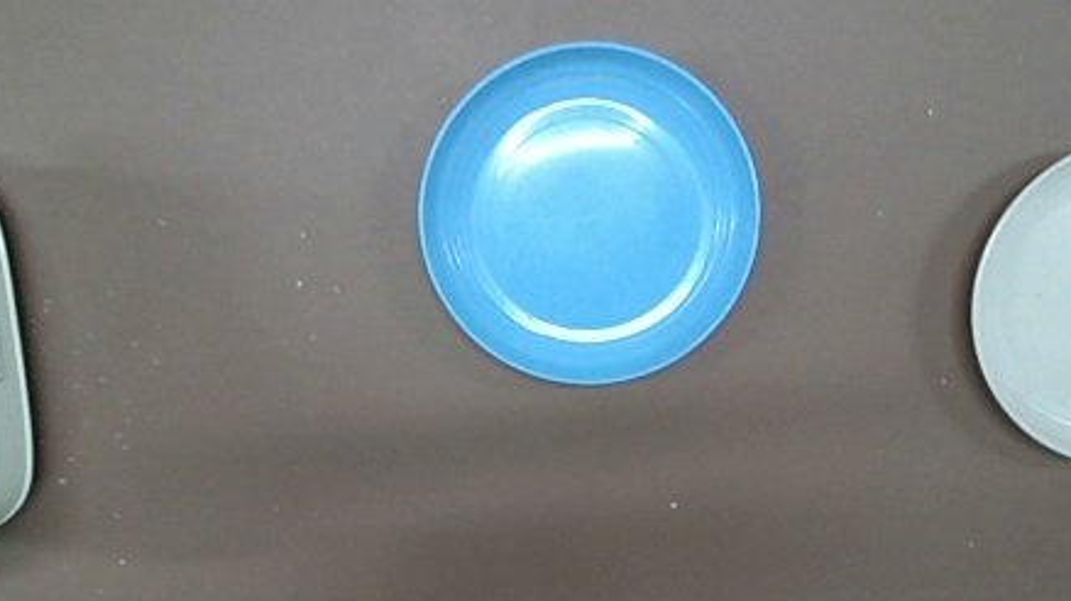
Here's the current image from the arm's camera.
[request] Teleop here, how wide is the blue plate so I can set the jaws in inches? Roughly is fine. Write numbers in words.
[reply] eight inches
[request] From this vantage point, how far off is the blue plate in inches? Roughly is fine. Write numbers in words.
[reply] twenty-two inches
